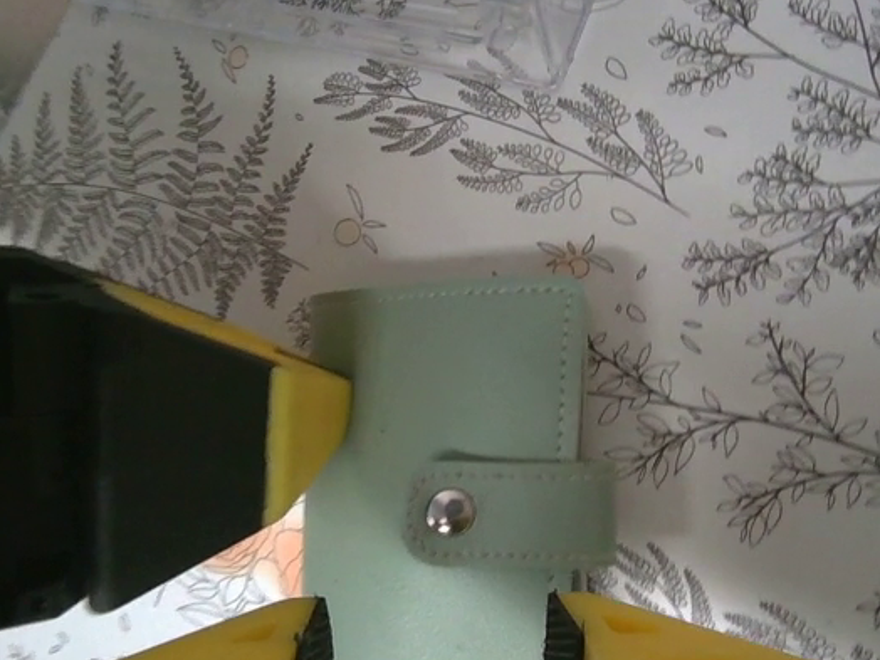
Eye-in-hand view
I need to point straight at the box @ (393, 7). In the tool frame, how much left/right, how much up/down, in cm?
left 1.1 centimetres and up 8.8 centimetres
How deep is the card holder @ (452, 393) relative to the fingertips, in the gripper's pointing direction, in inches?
2.6 inches
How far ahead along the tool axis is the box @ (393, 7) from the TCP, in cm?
14.1 centimetres
